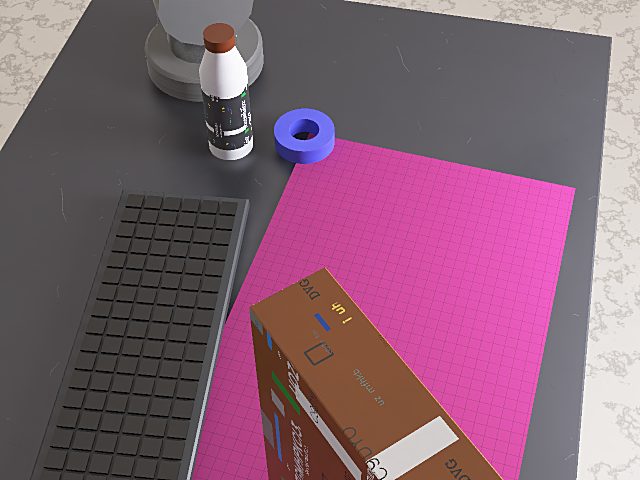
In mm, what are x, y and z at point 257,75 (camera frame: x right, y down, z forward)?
(-71, -186, 1138)

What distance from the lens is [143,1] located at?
4.057 ft

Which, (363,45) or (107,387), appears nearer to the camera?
(107,387)

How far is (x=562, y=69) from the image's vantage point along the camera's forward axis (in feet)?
3.769

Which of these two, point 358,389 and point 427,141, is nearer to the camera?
point 358,389

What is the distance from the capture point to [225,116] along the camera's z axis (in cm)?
101.5

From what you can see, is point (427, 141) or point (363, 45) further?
point (363, 45)

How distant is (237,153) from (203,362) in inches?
10.38

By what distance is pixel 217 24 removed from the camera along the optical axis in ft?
3.182

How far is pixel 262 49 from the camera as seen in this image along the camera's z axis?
44.89 inches

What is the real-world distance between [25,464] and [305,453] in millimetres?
319

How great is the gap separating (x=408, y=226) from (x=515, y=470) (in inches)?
10.82

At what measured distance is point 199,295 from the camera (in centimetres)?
93.3

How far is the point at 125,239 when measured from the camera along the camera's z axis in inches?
38.28

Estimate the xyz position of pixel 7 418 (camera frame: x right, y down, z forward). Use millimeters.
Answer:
(-271, 155, 871)

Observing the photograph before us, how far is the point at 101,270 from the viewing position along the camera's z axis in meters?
0.953

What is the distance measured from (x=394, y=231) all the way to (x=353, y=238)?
4.2 cm
